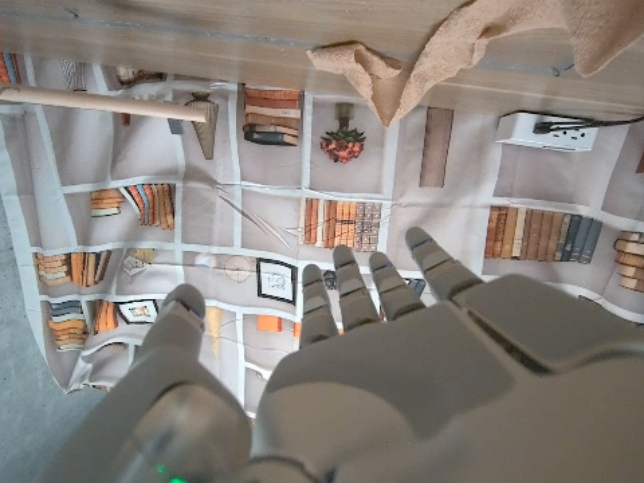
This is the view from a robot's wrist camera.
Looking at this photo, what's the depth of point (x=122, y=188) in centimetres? 75.3 cm
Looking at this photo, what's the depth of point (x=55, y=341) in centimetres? 91.8 cm
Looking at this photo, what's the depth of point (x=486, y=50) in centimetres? 32.7 cm
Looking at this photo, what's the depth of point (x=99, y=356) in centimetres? 89.9 cm
